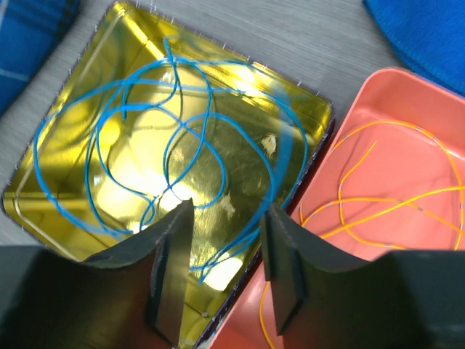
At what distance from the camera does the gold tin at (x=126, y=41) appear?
21.5 cm.
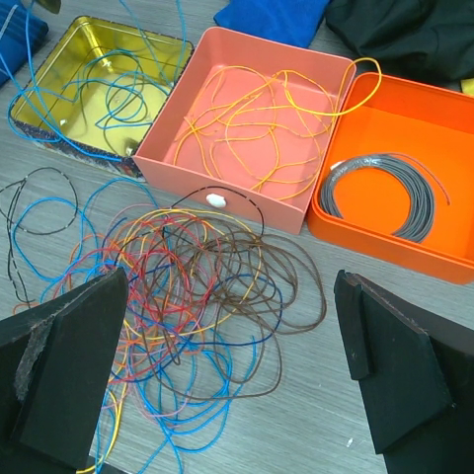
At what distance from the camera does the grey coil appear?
40.4 cm.
